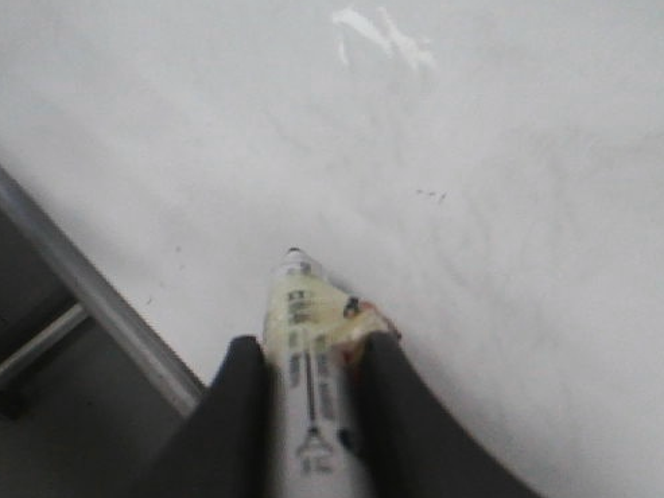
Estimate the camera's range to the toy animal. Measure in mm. No toy animal visible.
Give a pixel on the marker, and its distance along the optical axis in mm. (307, 357), 104 mm
